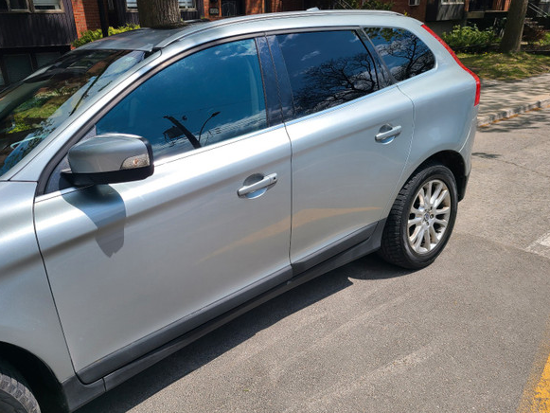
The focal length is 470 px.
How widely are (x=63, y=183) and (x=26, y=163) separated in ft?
0.55

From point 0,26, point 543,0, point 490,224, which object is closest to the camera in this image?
point 490,224

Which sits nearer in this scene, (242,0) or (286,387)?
(286,387)

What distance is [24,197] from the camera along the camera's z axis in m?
1.85

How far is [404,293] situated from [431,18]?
71.8 ft

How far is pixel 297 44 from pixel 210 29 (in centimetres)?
56

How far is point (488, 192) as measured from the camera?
528cm

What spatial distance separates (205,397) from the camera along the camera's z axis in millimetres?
2532

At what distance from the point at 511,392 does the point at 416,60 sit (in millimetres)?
2247

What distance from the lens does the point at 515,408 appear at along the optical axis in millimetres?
2385

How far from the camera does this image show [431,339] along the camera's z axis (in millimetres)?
2906

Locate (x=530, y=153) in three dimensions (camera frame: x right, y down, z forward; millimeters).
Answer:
(3516, -723, 6589)

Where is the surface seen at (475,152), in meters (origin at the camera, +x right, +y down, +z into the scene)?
(2.83, -0.77, 6.74)

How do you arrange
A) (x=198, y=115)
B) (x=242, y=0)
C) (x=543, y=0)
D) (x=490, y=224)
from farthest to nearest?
(x=543, y=0) → (x=242, y=0) → (x=490, y=224) → (x=198, y=115)

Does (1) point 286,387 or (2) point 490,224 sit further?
(2) point 490,224

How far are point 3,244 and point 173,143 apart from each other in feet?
2.80

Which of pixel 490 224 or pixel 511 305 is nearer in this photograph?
pixel 511 305

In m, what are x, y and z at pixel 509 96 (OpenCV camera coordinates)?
(5.08, -2.39, 10.37)

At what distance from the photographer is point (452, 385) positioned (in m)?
2.54

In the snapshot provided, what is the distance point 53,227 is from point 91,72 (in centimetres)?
95

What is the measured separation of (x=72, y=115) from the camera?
6.85 ft

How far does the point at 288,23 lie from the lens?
280 cm

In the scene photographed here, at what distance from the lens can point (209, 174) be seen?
2.28 metres
